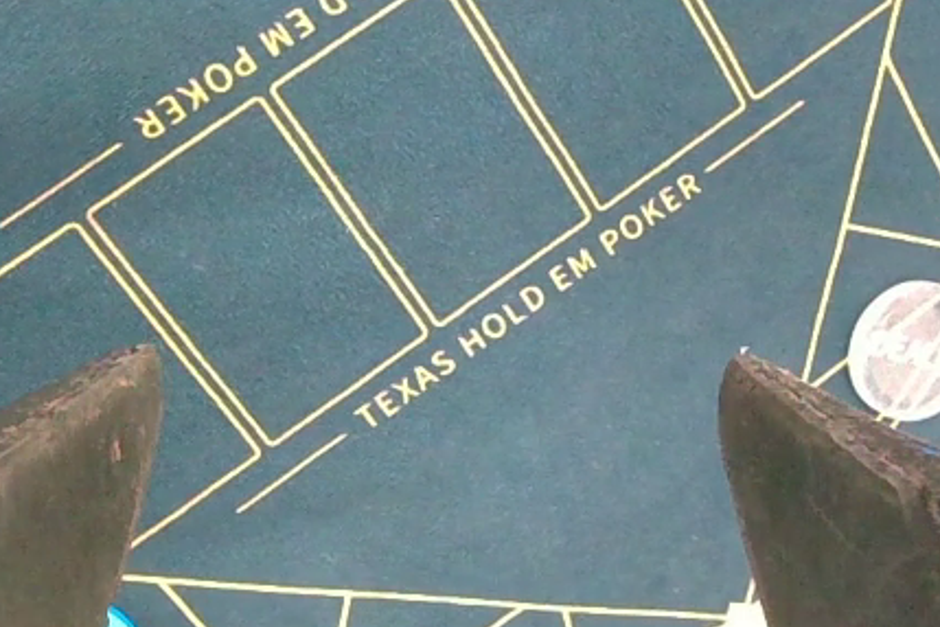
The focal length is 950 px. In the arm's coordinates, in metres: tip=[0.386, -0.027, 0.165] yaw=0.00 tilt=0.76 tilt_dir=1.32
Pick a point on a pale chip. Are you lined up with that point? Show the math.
Pale chip: pixel (914, 349)
Going straight down, the gripper lands at: (330, 254)
Offset right in the picture ≈ 0.204 m
Offset up in the picture ≈ -0.038 m
Picture right, in the arm's axes = (cos(yaw), sin(yaw)) = (cos(0.00), sin(0.00)) = (1.000, 0.000)
Picture up, in the arm's axes = (-sin(yaw), cos(yaw)) = (0.000, 1.000)
Move = offset right × picture right + offset up × picture up = 0.204 × (1.000, 0.000) + (-0.038) × (0.000, 1.000) = (0.204, -0.038) m
Goal = tip + move = (0.386, -0.027) + (0.204, -0.038) = (0.590, -0.065) m
Length of the move = √(0.204² + (-0.038)²) = 0.208 m
Lined up (within 0.02 m)? 0.208 ≥ 0.02, so no
